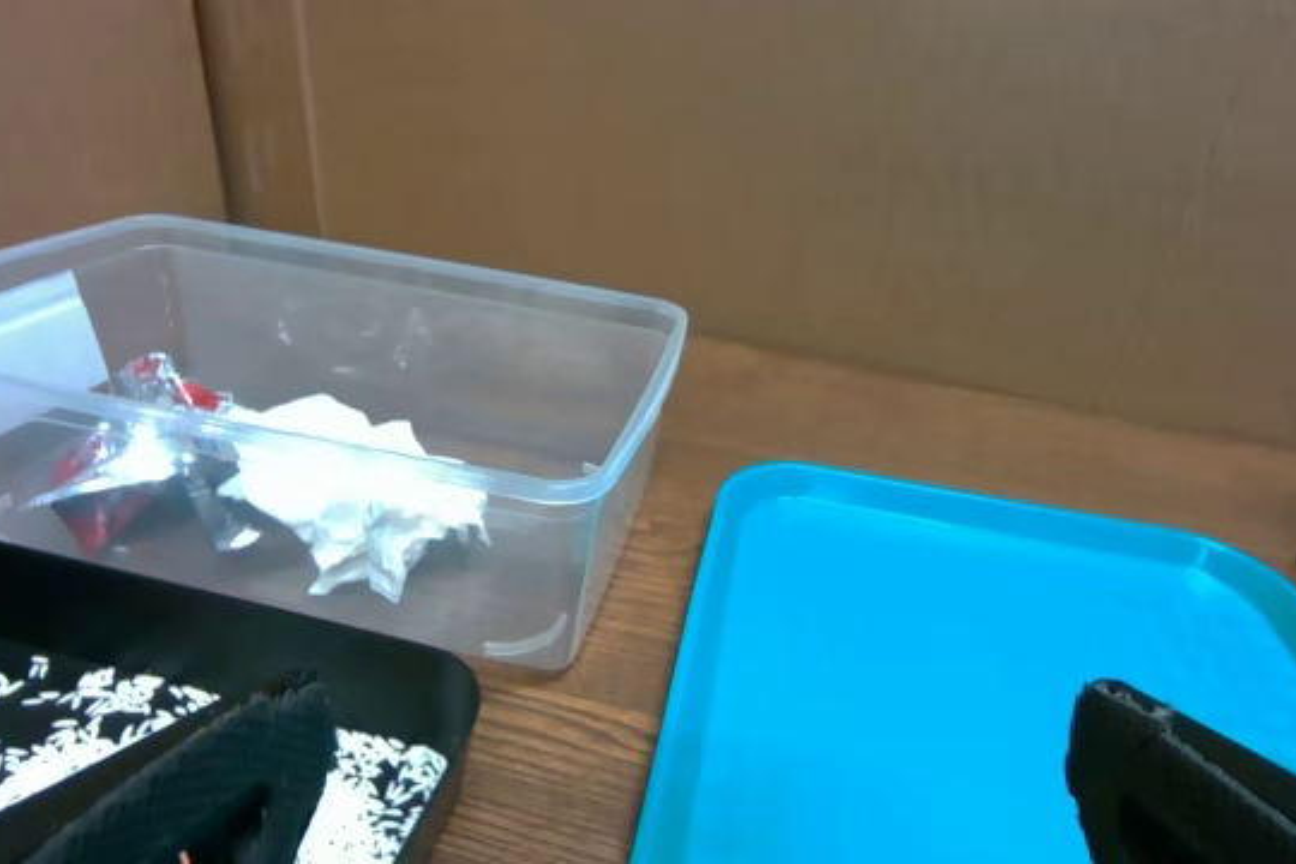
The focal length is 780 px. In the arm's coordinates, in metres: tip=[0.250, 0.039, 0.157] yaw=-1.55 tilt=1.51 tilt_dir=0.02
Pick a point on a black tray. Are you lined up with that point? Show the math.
Black tray: at (25, 601)
Spot straight below the gripper: below the image
Offset right in the image ~ -0.224 m
Offset up in the image ~ 0.144 m
Image right, in the arm's axes = (cos(yaw), sin(yaw)) = (cos(-1.55), sin(-1.55)) = (0.021, -1.000)
Image up, in the arm's axes = (-sin(yaw), cos(yaw)) = (1.000, 0.021)
Move = offset right * image right + offset up * image up = -0.224 * (0.021, -1.000) + 0.144 * (1.000, 0.021) = (0.139, 0.227) m
Target = tip + move = (0.250, 0.039) + (0.139, 0.227) = (0.389, 0.266) m
Length of the move = sqrt(0.139**2 + 0.227**2) = 0.266 m
Lined up (within 0.02 m)? 0.266 >= 0.02, so no
